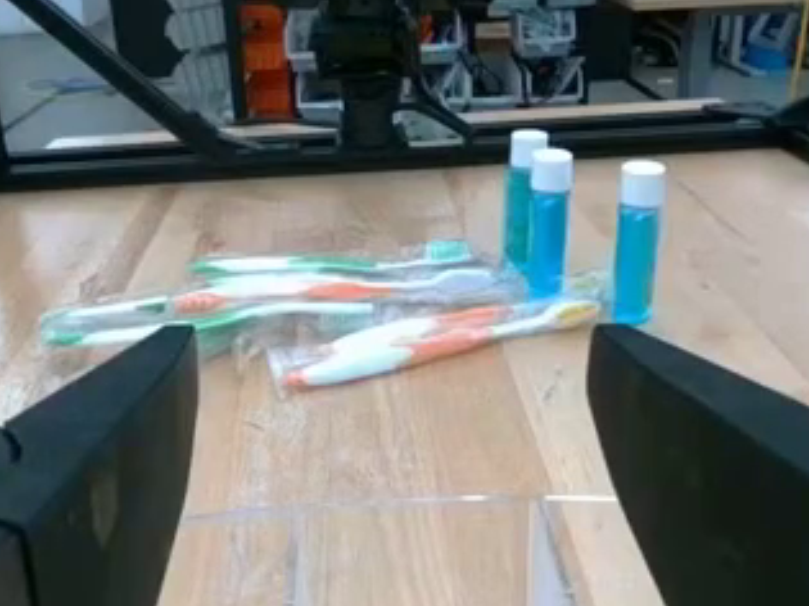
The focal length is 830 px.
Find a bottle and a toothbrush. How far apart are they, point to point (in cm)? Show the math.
Bottle: pixel (550, 163), depth ≈ 46.5 cm
Toothbrush: pixel (373, 355), depth ≈ 44.3 cm
Gap across the image ≈ 14.5 cm
Depth gap = 46.5 − 44.3 = 2.2 cm
Straight-line distance = √(gap across the image² + depth gap²) = √(14.5² + 2.2²) = 14.7 cm
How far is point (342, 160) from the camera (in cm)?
75.0
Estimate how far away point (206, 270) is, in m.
0.55
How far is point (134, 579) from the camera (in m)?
0.08
